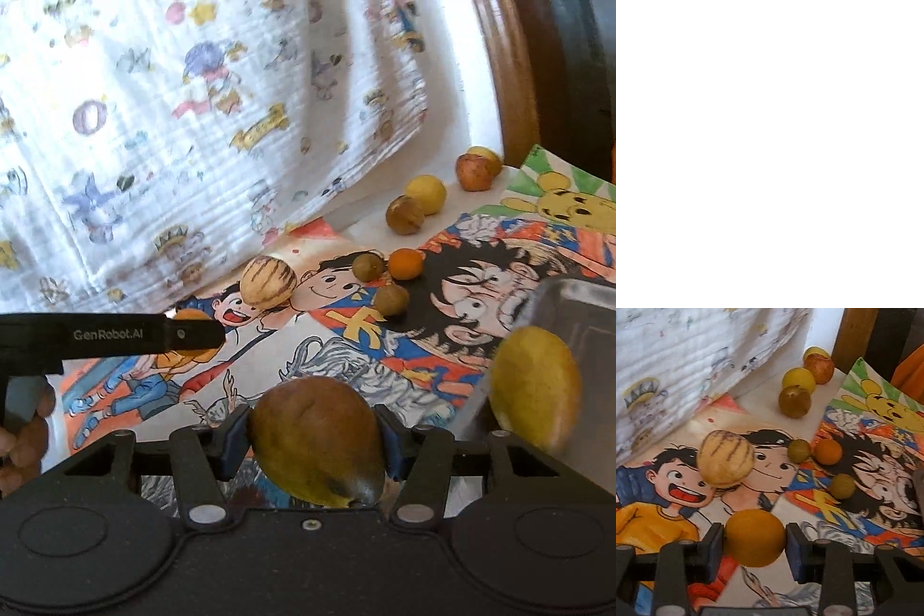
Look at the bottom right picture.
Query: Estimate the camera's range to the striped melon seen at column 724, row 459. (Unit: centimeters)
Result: Estimated at 23.8 cm.
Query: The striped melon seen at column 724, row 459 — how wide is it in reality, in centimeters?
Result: Looks like 4.8 cm.
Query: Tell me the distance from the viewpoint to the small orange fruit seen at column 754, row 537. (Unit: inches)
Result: About 5.1 in from the camera.
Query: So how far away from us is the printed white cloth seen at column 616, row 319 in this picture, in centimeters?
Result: Maybe 13.9 cm.
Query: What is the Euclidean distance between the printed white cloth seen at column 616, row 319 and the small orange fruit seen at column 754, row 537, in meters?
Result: Approximately 0.143 m.
